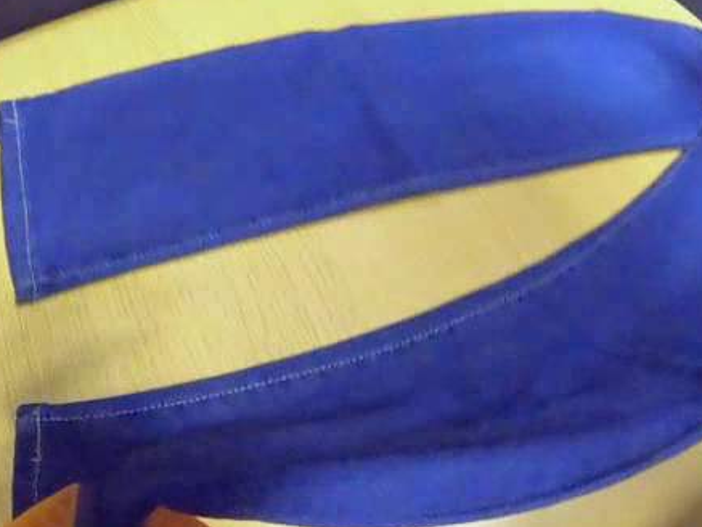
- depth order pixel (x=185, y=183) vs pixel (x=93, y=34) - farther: Pixel (x=93, y=34)
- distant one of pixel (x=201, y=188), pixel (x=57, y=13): Pixel (x=57, y=13)
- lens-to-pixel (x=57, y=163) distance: 318 mm
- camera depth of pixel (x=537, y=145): 397 mm
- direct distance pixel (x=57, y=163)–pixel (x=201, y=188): 113 mm
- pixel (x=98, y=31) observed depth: 398 mm
